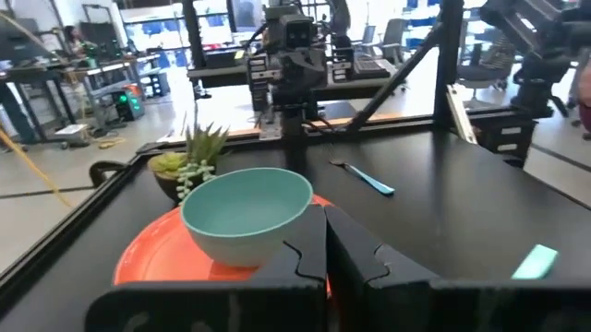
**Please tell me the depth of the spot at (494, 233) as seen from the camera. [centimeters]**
Depth: 36.0 centimeters.

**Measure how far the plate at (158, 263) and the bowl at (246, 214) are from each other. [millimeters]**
About 117 millimeters, straight-line.

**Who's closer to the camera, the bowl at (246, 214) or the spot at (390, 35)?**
Looks like the bowl at (246, 214).

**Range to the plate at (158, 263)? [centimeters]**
The plate at (158, 263) sits about 34.6 centimeters away.

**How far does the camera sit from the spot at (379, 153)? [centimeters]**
Approximately 60.7 centimeters.

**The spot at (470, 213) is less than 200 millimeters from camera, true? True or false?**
false

